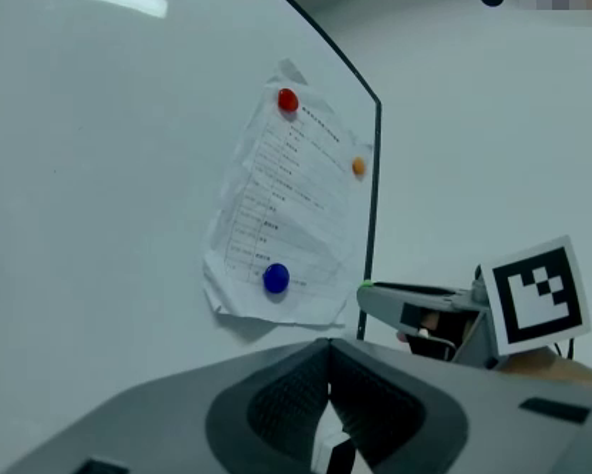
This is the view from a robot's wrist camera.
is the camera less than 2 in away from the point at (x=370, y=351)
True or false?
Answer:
False.
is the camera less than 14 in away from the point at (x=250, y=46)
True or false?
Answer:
True.
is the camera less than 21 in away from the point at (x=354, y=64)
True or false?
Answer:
False.
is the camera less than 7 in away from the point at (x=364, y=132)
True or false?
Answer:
False.
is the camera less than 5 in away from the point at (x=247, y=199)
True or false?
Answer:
False.
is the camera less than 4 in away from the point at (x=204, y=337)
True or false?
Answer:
False.
